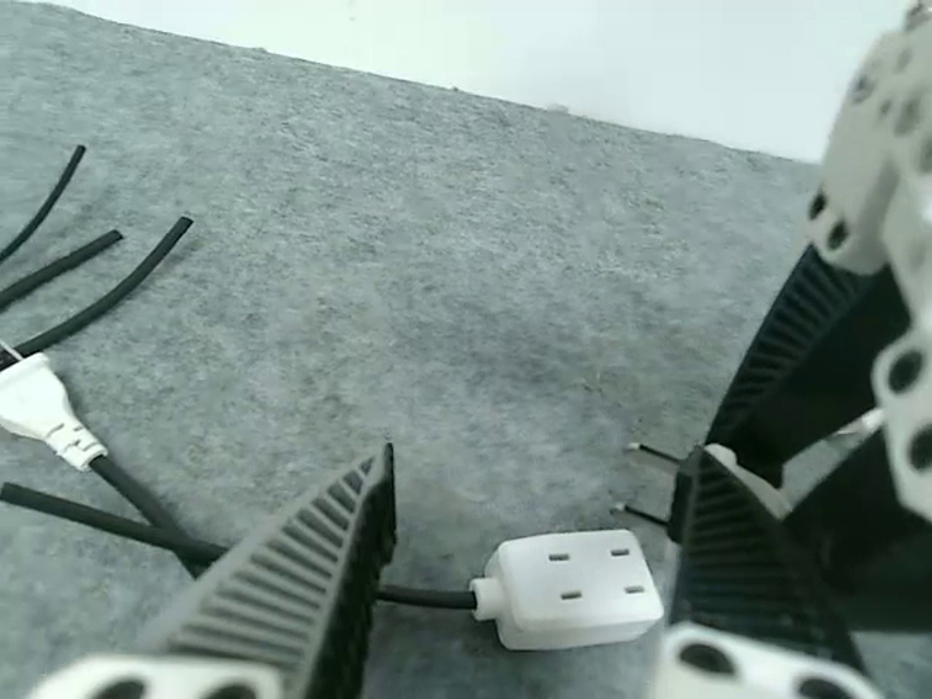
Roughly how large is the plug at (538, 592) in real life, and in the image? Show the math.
Real size ≈ 5.5 cm
Endpoints: (476, 600), (653, 580)
Size in pixels = √((653 - 476)² + (600 - 580)²) = 178 px
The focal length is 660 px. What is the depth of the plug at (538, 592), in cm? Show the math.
Depth = focal length · real size / size in pixels = 660 · 5.5 / 178 = 20.4 cm
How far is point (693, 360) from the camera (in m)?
0.315
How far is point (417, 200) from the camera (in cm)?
34.1
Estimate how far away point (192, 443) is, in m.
0.212
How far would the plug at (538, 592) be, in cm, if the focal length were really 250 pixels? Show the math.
Depth = focal length · real size / size in pixels = 250 · 5.5 / 178 = 7.7 cm
